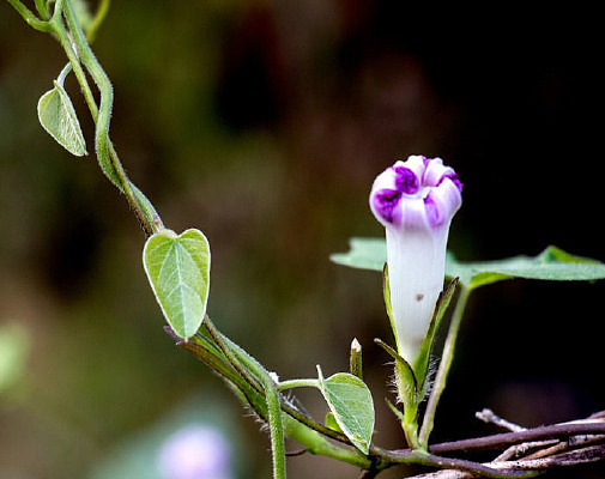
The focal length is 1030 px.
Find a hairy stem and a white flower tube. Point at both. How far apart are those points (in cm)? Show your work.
Hairy stem: pixel (443, 367), depth: about 18.6 cm
White flower tube: pixel (416, 240), depth: about 16.8 cm
Difference across the image: about 2.4 cm
Depth difference = 18.6 - 16.8 = 1.8 cm
Distance = sqrt(difference across the image^2 + depth difference^2) = sqrt(2.4^2 + 1.8^2) = 3.0 cm
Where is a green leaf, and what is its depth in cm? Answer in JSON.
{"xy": [431, 335], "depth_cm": 17.1}
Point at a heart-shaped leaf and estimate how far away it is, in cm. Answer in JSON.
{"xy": [179, 277], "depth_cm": 15.0}
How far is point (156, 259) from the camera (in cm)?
15.1
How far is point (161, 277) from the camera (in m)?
0.150
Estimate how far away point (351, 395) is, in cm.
16.1
